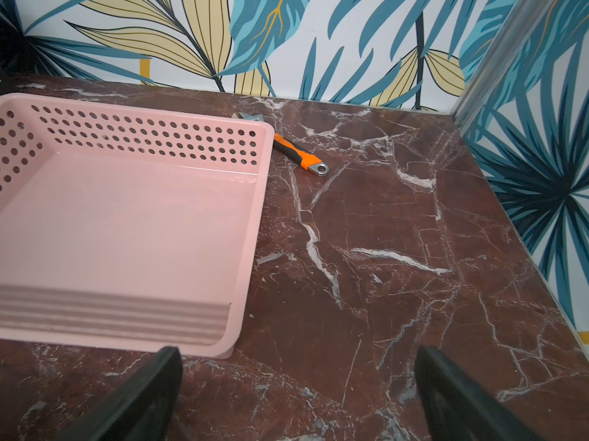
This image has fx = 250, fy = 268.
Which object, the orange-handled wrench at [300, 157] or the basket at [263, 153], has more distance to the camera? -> The orange-handled wrench.
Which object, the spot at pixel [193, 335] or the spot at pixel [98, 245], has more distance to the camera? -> The spot at pixel [98, 245].
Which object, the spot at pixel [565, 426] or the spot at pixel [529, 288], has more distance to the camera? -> The spot at pixel [529, 288].
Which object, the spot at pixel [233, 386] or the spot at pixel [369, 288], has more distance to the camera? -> The spot at pixel [369, 288].
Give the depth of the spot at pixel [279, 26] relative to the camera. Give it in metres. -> ~0.450 metres.
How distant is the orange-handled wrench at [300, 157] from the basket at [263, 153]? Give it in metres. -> ~0.116 metres.
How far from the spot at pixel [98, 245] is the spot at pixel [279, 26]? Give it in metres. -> ~0.442 metres.
